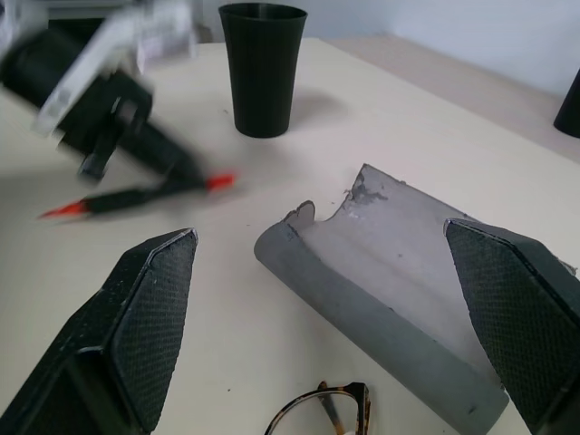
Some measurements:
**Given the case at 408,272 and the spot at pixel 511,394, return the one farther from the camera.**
case at 408,272

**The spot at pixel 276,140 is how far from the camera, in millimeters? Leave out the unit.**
371

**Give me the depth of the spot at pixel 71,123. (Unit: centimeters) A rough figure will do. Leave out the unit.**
21

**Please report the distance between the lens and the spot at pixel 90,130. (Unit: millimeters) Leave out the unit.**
216

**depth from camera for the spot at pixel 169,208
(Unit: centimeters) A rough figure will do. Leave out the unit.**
27

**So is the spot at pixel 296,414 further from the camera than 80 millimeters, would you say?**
Yes.

